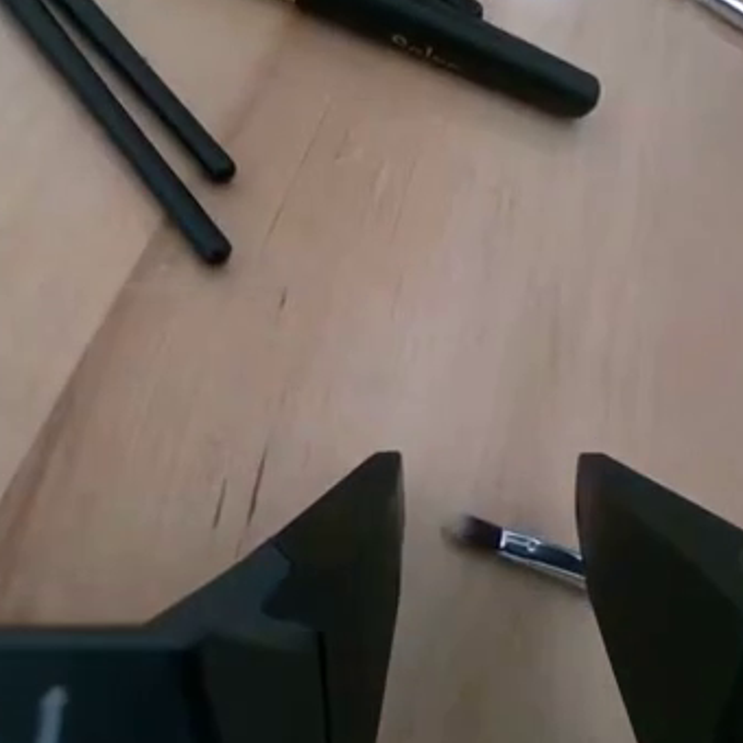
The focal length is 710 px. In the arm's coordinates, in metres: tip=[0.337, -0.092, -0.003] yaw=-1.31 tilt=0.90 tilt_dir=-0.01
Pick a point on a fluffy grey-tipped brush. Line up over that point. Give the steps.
Fluffy grey-tipped brush: at (477, 534)
Going straight down, the gripper lands at: (473, 507)
Error right in the picture ≈ 0.000 m
Error up in the picture ≈ -0.004 m
Picture right, in the arm's axes = (cos(yaw), sin(yaw)) = (cos(-1.31), sin(-1.31)) = (0.258, -0.966)
Picture up, in the arm's axes = (-sin(yaw), cos(yaw)) = (0.966, 0.258)
Move = error right × picture right + error up × picture up = 0.000 × (0.258, -0.966) + (-0.004) × (0.966, 0.258) = (-0.004, -0.001) m
Target = tip + move = (0.337, -0.092) + (-0.004, -0.001) = (0.333, -0.093) m
Distance to move = √((-0.004)² + (-0.001)²) = 0.004 m
Lined up already (within 0.02 m)? 0.004 < 0.02, so yes
